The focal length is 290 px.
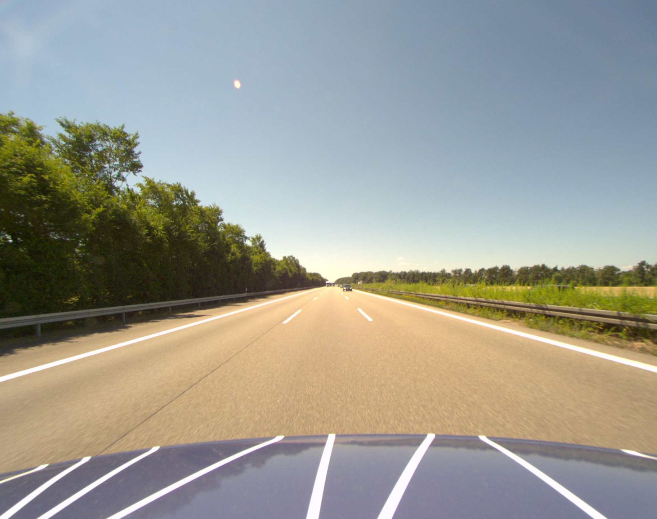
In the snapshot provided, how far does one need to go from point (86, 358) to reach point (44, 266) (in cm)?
777

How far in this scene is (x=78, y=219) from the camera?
41.2ft

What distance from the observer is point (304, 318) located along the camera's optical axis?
14218 mm

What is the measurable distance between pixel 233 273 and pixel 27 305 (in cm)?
2392

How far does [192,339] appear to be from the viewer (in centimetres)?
936

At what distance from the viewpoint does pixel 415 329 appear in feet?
32.2

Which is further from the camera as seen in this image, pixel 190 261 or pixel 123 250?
pixel 190 261

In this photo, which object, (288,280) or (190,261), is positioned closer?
(190,261)

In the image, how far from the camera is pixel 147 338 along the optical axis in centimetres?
970

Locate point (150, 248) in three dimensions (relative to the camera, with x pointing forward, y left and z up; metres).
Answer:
(19.41, 11.55, 0.66)

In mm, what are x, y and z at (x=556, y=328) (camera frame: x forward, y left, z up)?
(8356, -6702, -2049)

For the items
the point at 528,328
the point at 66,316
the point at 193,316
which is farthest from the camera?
the point at 193,316

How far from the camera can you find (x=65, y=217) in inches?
502

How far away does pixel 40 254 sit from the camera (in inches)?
470

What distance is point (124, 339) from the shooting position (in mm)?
9659

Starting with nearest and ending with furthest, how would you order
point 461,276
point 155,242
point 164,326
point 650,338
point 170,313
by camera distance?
point 650,338
point 164,326
point 170,313
point 155,242
point 461,276

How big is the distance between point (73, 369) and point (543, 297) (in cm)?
1343

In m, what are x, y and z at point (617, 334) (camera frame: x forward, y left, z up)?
(7.02, -7.18, -1.88)

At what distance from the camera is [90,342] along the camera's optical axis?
30.5 ft

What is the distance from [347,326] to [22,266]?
1233 centimetres

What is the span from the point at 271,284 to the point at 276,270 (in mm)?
7695

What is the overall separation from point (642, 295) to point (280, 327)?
1042 centimetres

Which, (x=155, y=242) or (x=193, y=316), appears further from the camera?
(x=155, y=242)
